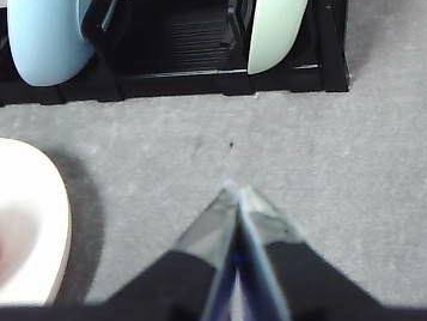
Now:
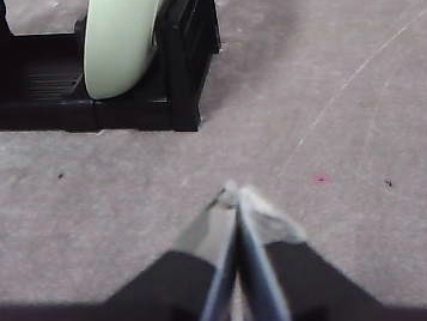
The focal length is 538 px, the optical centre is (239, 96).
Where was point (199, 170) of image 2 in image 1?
[358, 137]
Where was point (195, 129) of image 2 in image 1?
[346, 90]
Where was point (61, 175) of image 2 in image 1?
[232, 144]
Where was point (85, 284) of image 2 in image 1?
hidden
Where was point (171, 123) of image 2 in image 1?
[322, 85]
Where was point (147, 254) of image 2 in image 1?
[327, 227]
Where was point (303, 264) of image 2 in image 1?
on the gripper
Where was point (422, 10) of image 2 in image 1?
out of view
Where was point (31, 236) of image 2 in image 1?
hidden
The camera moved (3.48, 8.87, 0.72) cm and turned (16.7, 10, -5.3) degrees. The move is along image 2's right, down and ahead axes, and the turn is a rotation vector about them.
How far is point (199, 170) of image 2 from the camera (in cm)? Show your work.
Same point in image 1: (358, 137)
Lens distortion: small
Without the rotation = (358, 137) rotated by (-16.7, -10, 5.3) degrees = (255, 308)
Disparity in y = 308 - 170 = 138 px
Pixels from centre = 308 - 96 = 212 px
Depth = (focal length * move down - pixels from centre * move ahead) / disparity = (538 * 8.87 - 212 * 0.72) / 138 = (4772.06 - 152.64) / 138 = 4619.42 / 138 = 33.5 cm
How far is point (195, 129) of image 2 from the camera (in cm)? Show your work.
Same point in image 1: (346, 90)
Lens distortion: small
Without the rotation = (346, 90) rotated by (-16.7, -10, 5.3) degrees = (245, 256)
Disparity in y = 256 - 129 = 127 px
Pixels from centre = 256 - 96 = 160 px
Depth = (focal length * move down - pixels from centre * move ahead) / disparity = (538 * 8.87 - 160 * 0.72) / 127 = (4772.06 - 115.2) / 127 = 4656.86 / 127 = 36.7 cm
